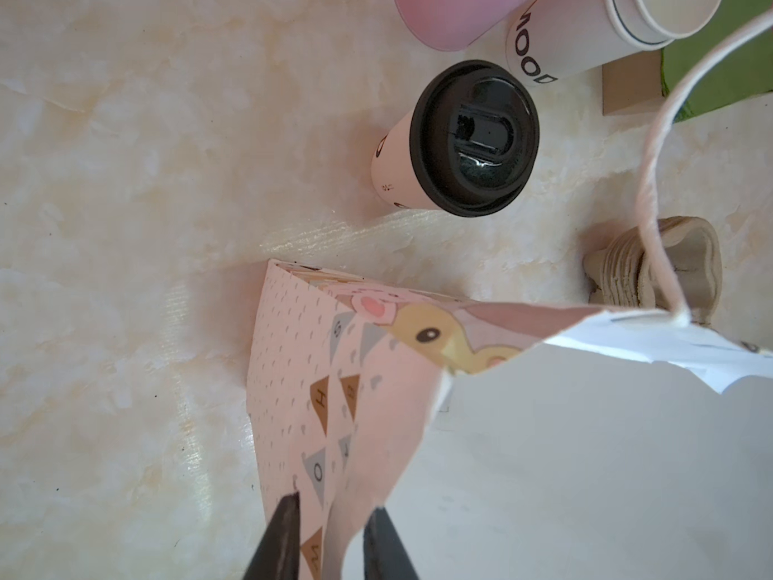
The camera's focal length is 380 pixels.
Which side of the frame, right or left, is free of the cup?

left

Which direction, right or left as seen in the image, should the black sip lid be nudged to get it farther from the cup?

left

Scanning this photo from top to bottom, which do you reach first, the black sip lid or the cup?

the cup

